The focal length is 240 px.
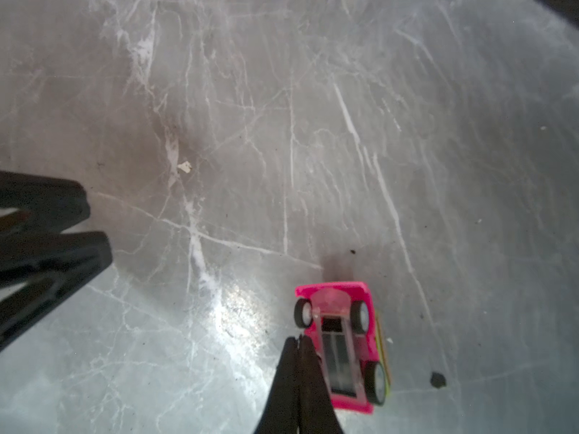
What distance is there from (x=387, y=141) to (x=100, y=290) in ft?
0.571

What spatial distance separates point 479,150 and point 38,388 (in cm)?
26.6

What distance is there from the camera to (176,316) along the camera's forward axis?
13.5 cm

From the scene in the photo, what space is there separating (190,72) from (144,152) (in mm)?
50

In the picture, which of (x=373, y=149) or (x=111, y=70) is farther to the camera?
(x=111, y=70)

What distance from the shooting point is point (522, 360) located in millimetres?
113

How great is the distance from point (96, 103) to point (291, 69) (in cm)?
11.6

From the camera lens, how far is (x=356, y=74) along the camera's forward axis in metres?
0.126

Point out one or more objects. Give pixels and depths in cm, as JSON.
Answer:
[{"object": "pink car", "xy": [338, 349], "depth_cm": 9.3}]

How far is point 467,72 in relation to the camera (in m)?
0.119

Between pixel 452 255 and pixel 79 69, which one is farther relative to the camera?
pixel 79 69

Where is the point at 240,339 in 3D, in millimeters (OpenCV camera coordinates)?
(-25, 60, 130)

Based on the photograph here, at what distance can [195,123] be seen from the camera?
0.137m

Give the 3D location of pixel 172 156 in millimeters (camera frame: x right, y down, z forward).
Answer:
(-65, -32, 138)

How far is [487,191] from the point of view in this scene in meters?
0.116

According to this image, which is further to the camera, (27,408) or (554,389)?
(27,408)

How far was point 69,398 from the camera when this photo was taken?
0.467ft

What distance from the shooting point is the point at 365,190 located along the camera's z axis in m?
0.124
